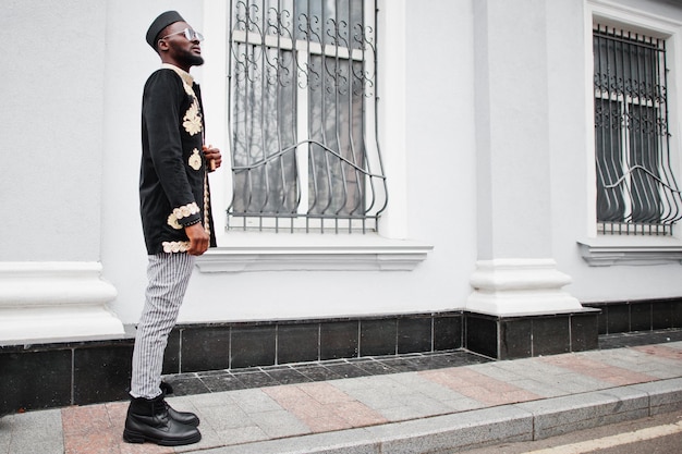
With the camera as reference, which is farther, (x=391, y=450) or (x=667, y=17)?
(x=667, y=17)

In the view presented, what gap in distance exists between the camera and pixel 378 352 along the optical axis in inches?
204

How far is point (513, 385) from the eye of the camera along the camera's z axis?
13.9ft

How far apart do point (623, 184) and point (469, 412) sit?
4.52 m

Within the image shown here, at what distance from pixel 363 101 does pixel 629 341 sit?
147 inches

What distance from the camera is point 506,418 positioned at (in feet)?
11.5

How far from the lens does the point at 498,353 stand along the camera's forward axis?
5125 millimetres

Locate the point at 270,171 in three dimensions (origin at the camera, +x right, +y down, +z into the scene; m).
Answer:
(-0.63, -0.50, 5.24)

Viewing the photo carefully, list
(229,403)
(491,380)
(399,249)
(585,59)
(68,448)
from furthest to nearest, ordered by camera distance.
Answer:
1. (585,59)
2. (399,249)
3. (491,380)
4. (229,403)
5. (68,448)

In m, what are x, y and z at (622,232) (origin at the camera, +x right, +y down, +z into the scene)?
(3.34, 0.06, 6.87)

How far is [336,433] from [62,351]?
1793 millimetres

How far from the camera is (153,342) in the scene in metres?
2.99

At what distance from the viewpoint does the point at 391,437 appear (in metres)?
3.16

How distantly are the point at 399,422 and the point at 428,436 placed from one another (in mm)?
220

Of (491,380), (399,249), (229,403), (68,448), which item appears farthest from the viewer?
(399,249)

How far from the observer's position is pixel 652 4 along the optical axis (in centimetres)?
701

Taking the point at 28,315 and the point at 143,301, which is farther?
the point at 143,301

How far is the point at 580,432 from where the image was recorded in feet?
12.2

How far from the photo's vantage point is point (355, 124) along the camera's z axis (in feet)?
18.3

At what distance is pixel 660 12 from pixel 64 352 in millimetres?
7425

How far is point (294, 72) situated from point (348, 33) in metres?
0.68

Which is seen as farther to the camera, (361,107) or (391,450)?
(361,107)

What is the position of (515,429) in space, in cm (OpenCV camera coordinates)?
(106, 123, 352)
